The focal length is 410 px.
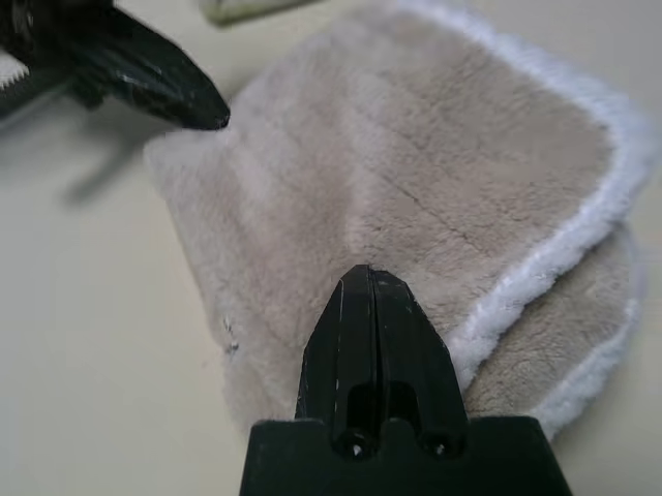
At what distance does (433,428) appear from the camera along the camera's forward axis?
6.7 centimetres

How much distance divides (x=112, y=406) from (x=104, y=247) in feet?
0.24

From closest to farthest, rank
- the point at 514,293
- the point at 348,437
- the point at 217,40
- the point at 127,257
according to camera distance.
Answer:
the point at 348,437
the point at 514,293
the point at 127,257
the point at 217,40

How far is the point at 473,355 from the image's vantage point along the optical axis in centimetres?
11.2

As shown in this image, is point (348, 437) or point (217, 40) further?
point (217, 40)

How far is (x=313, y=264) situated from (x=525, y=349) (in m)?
0.07

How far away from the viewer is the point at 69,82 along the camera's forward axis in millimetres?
203

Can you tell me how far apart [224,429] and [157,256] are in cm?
7.9

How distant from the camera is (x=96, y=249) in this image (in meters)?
0.17

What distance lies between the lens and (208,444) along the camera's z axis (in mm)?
122

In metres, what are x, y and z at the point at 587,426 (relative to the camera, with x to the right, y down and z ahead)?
(0.075, 0.051, 0.116)

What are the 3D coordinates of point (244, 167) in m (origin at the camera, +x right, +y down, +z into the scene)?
(-0.033, -0.033, 0.167)

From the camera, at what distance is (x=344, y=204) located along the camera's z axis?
14.8 centimetres

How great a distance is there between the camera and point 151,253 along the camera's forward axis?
17.0cm

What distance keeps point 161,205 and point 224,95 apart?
0.09 m

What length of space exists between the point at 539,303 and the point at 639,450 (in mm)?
47

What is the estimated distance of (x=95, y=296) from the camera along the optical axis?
15.9 centimetres

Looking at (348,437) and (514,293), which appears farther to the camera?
(514,293)

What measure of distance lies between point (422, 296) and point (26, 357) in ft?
0.46

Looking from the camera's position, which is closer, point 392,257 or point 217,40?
point 392,257

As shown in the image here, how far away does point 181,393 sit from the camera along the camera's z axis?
132 mm

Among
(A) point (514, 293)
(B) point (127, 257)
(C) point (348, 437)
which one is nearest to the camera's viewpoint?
(C) point (348, 437)

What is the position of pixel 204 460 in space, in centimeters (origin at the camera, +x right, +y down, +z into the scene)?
(-3.5, 6.2, 11.9)
